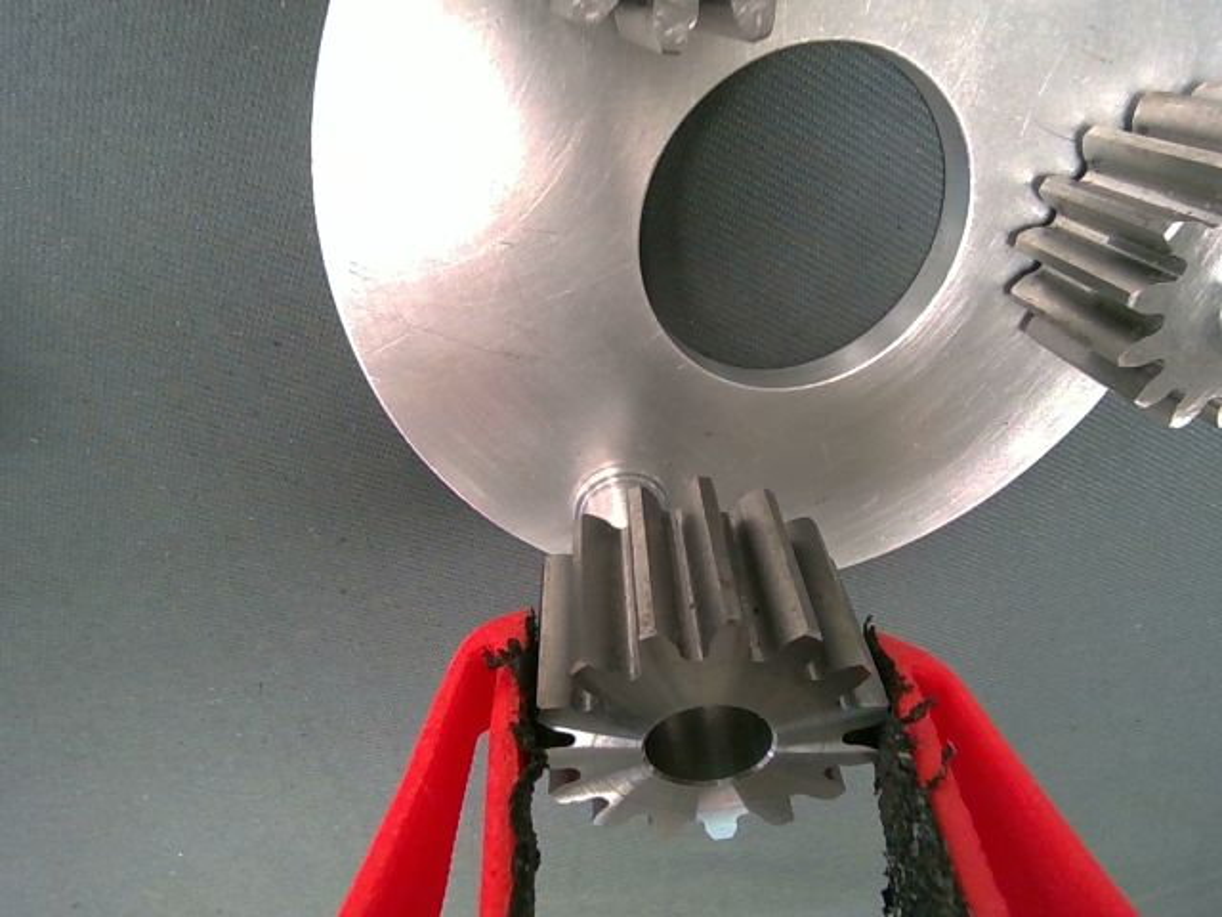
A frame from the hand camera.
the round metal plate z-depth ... 10.0 cm
